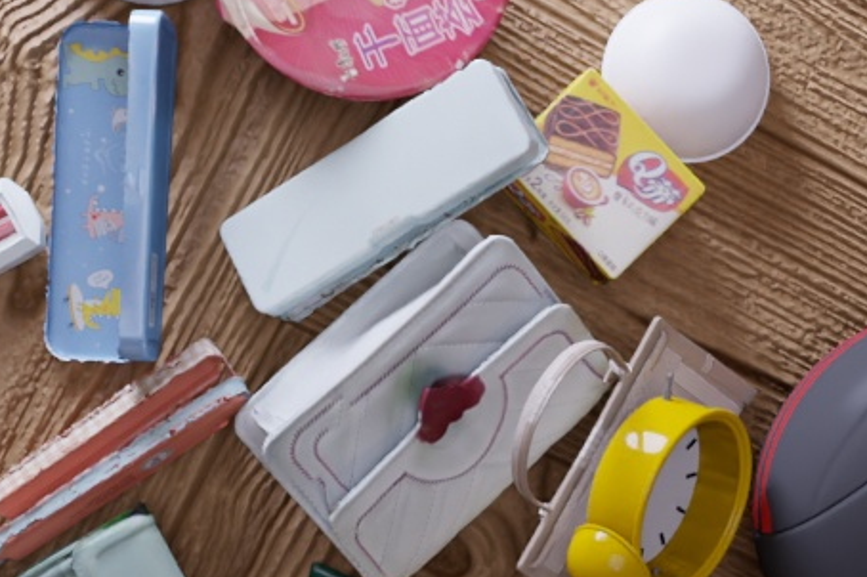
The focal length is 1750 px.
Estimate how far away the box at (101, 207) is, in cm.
104.1
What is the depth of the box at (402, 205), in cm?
104.3
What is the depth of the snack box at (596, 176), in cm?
108.2
